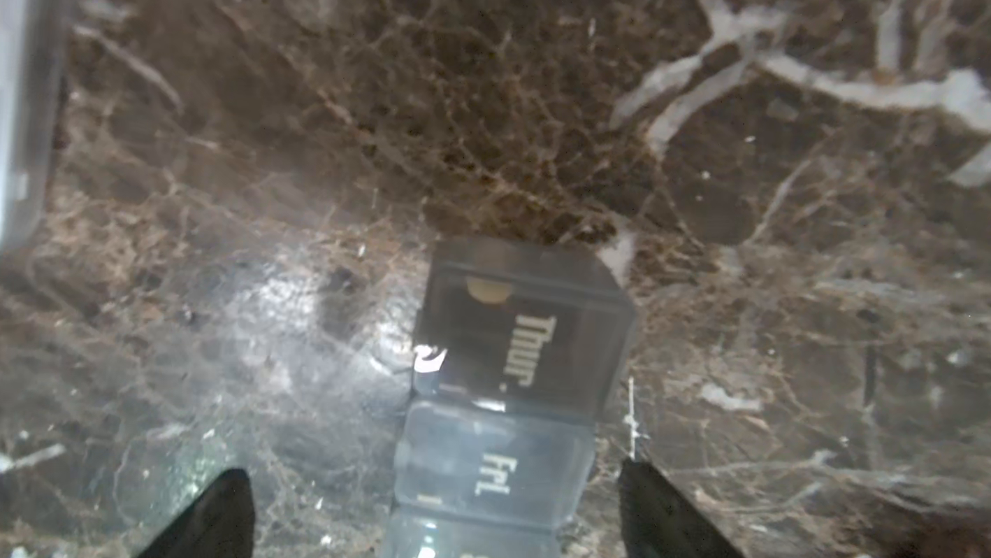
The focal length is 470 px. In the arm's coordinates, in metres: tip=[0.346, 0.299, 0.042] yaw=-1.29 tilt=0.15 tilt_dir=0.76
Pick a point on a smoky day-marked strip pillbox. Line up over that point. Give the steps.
Smoky day-marked strip pillbox: pixel (501, 425)
Going straight down, the gripper lands at: (441, 470)
Error right in the picture ≈ 0.012 m
Error up in the picture ≈ 0.012 m
Picture right, in the arm's axes = (cos(yaw), sin(yaw)) = (cos(-1.29), sin(-1.29)) = (0.277, -0.961)
Picture up, in the arm's axes = (-sin(yaw), cos(yaw)) = (0.961, 0.277)
Move = error right * picture right + error up * picture up = 0.012 * (0.277, -0.961) + 0.012 * (0.961, 0.277) = (0.015, -0.008) m
Goal = tip + move = (0.346, 0.299) + (0.015, -0.008) = (0.361, 0.291) m
Length of the move = sqrt(0.015^2 + (-0.008)^2) = 0.017 m
Already lined up (within 0.02 m)? 0.017 < 0.02, so yes
